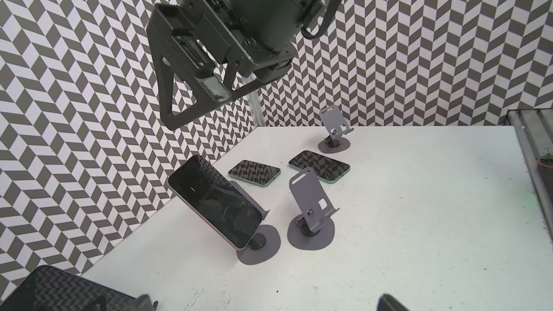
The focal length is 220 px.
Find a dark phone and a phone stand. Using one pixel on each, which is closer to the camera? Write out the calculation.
Dark phone: at (329, 168), depth ≈ 52.6 cm
Phone stand: at (308, 195), depth ≈ 36.0 cm
Depths: 36.0 < 52.6
Closer to the camera: phone stand
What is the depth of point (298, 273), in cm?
34.7
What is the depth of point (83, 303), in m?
0.279
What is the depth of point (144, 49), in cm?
55.1
